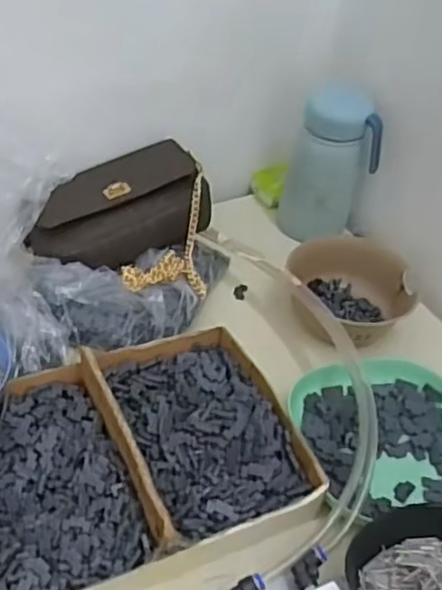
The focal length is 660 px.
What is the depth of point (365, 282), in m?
0.561
